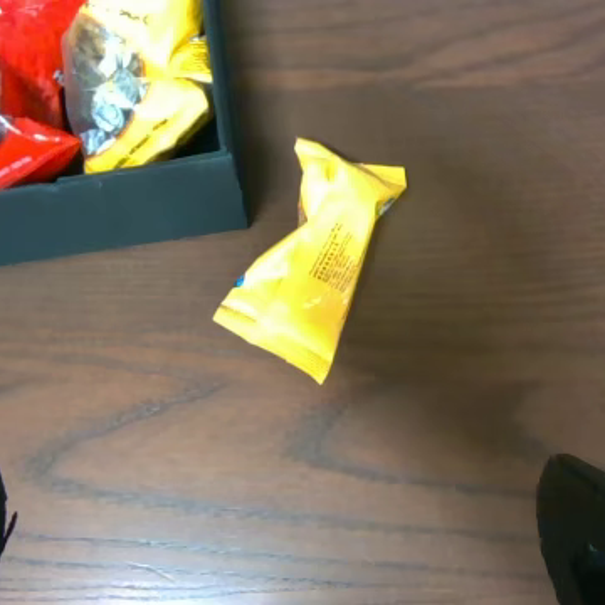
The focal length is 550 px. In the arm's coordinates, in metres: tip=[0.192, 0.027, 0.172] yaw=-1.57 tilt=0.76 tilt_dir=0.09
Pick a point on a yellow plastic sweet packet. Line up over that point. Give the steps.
Yellow plastic sweet packet: at (284, 310)
Going straight down, the gripper lands at: (293, 491)
Error right in the image ≈ -0.003 m
Error up in the image ≈ 0.088 m
Image right, in the arm's axes = (cos(yaw), sin(yaw)) = (cos(-1.57), sin(-1.57)) = (0.001, -1.000)
Image up, in the arm's axes = (-sin(yaw), cos(yaw)) = (1.000, 0.001)
Move = error right × image right + error up × image up = -0.003 × (0.001, -1.000) + 0.088 × (1.000, 0.001) = (0.088, 0.003) m
Goal = tip + move = (0.192, 0.027) + (0.088, 0.003) = (0.280, 0.030) m
Distance to move = √(0.088² + 0.003²) = 0.088 m
Lined up before moving (within 0.02 m)? 0.088 ≥ 0.02, so no
